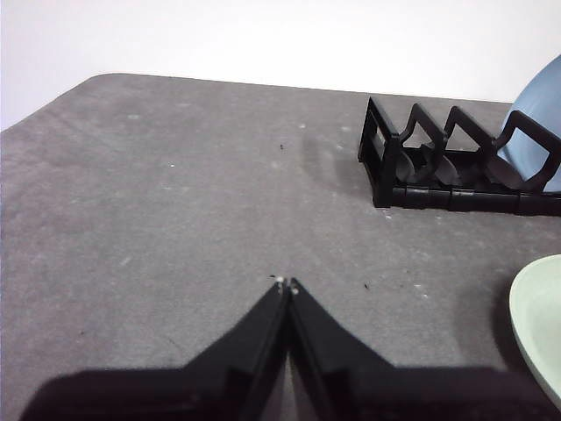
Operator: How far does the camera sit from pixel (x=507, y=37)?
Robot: 69.8 centimetres.
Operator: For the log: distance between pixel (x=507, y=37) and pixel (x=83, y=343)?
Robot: 78.3 centimetres.
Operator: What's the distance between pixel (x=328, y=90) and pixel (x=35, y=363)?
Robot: 63.2 centimetres.
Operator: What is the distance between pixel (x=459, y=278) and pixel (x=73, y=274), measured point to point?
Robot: 29.8 centimetres.
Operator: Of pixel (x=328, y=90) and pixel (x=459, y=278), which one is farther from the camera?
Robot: Pixel (x=328, y=90).
